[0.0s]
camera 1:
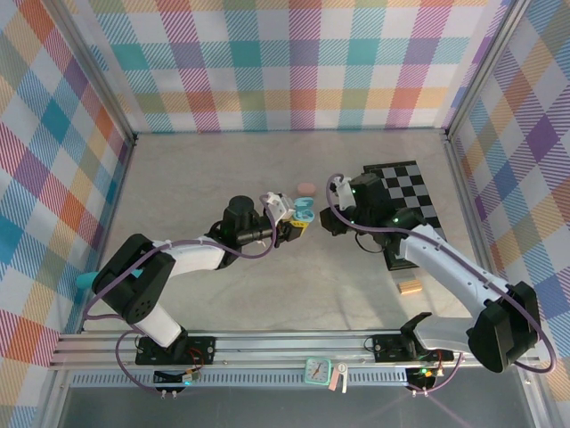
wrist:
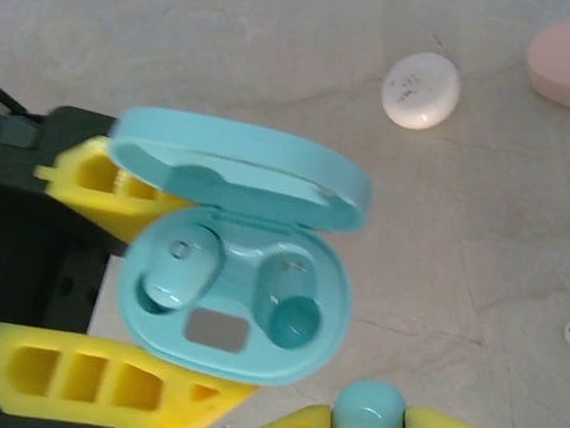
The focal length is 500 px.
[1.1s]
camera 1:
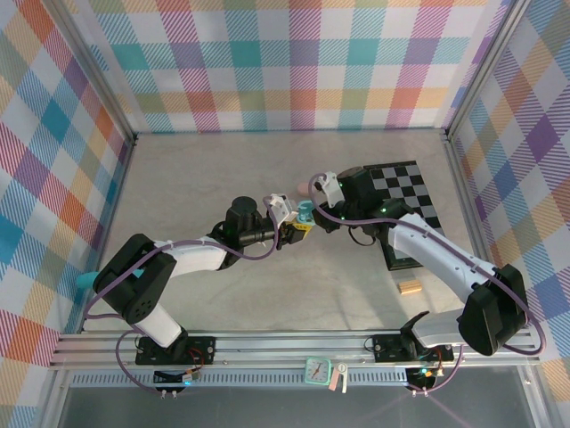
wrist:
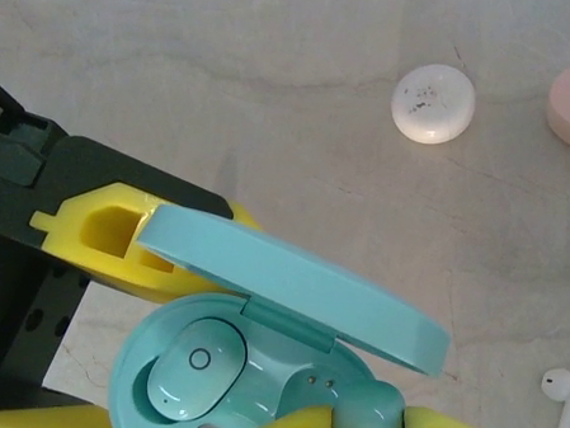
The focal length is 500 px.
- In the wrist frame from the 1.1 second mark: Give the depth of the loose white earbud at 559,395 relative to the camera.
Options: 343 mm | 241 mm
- 241 mm
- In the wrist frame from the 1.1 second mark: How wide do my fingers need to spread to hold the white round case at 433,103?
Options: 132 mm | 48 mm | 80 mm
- 48 mm
